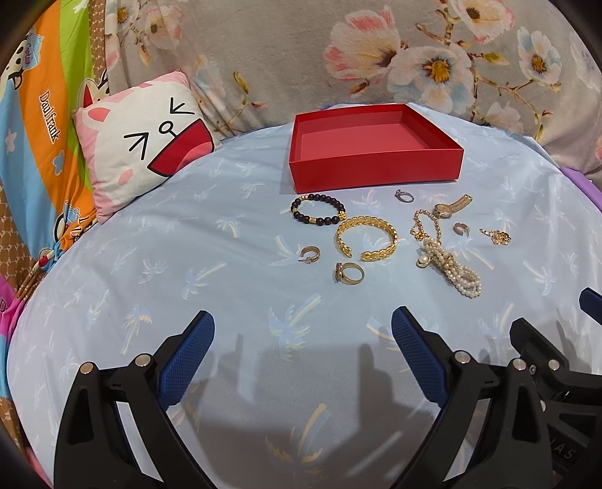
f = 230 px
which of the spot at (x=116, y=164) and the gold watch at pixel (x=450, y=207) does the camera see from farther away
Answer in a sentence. Checking the spot at (x=116, y=164) against the gold watch at pixel (x=450, y=207), the farther from the camera turns out to be the spot at (x=116, y=164).
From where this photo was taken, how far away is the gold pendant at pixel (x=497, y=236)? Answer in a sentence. The gold pendant at pixel (x=497, y=236) lies at roughly 0.184 metres from the camera.
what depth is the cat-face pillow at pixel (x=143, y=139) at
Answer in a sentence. The cat-face pillow at pixel (x=143, y=139) sits 0.391 metres from the camera.
